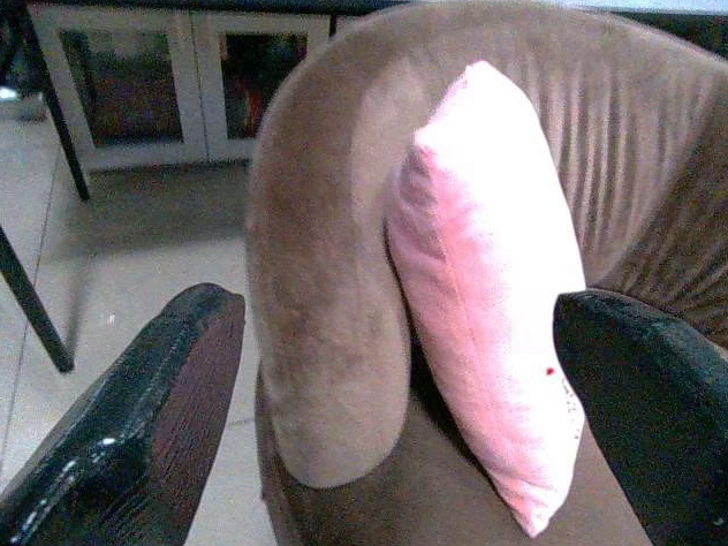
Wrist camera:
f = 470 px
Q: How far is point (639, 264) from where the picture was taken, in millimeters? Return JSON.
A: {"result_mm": 653}
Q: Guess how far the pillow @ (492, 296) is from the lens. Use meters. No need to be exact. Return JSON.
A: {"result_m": 0.32}
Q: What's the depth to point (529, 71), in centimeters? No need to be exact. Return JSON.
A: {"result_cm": 54}
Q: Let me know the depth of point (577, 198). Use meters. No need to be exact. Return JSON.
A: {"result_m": 0.58}
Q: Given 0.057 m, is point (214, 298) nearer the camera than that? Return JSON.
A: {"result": false}
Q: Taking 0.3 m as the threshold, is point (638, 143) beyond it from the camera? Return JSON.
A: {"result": true}
